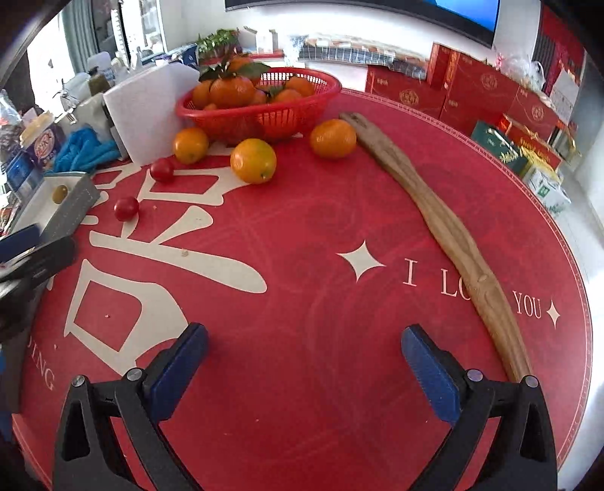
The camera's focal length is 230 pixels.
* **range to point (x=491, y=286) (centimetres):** 11.6
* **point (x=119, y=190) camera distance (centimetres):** 17.8
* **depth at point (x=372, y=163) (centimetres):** 18.7
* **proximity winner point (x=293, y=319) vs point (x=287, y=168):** point (x=293, y=319)
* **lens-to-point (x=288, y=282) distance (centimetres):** 12.8
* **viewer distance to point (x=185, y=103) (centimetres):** 17.8
